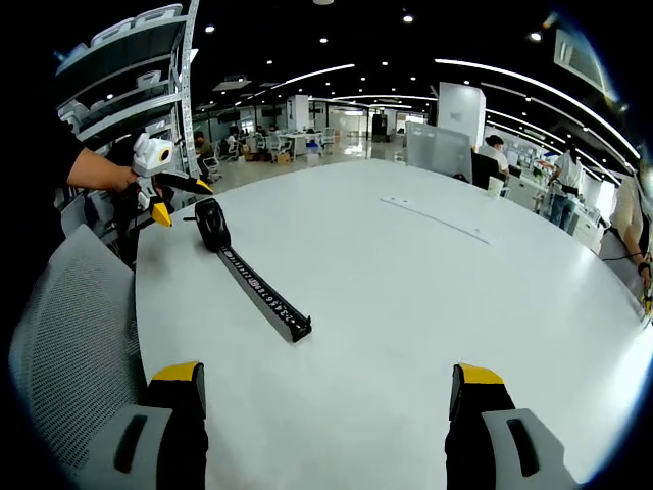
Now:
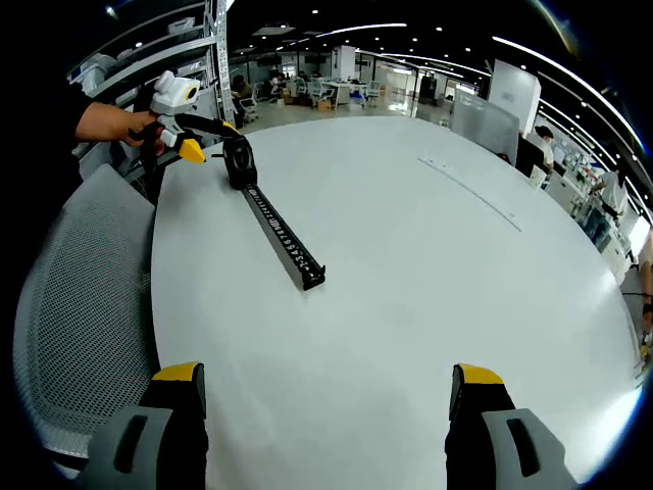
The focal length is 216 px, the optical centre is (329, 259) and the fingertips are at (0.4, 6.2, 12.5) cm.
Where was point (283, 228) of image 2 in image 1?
[263, 286]
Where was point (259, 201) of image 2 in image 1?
[236, 262]
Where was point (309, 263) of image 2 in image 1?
[294, 316]
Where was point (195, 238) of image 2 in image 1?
[178, 301]
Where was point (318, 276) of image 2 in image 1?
[305, 326]
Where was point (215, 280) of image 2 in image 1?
[204, 340]
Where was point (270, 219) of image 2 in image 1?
[249, 279]
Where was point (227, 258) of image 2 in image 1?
[212, 319]
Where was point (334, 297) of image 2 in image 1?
[323, 344]
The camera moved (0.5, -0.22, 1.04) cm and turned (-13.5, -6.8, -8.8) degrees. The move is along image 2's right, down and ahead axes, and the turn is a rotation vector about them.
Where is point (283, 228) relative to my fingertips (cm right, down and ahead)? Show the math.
In image 1: (263, 286)
Lens distortion: small
Without the rotation = (263, 286) rotated by (13.5, 6.8, 8.8) degrees = (291, 227)
Disparity in x = 291 - 283 = 8 px, too small to triangulate
Depth ≈ 25.5 cm
Right of the camera ≈ -5.6 cm
Down from the camera ≈ -3.8 cm
Offset = (right, down, depth) - fingertips = (-5.6, -3.8, 25.5) - (0.4, 6.2, 12.5) = (-6.0, -10.0, 13.0) cm
Would closing now pinch that exact spot? no
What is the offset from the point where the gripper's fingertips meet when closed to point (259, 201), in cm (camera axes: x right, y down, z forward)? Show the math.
In image 1: (236, 262)
Lens distortion: small
Without the rotation = (236, 262) rotated by (13.5, 6.8, 8.8) degrees = (267, 199)
Disparity in x = 267 - 259 = 8 px, too small to triangulate
Depth ≈ 29.4 cm
Right of the camera ≈ -10.2 cm
Down from the camera ≈ -8.4 cm
Offset = (right, down, depth) - fingertips = (-10.2, -8.4, 29.4) - (0.4, 6.2, 12.5) = (-10.6, -14.6, 16.9) cm
Would closing now pinch that exact spot? no
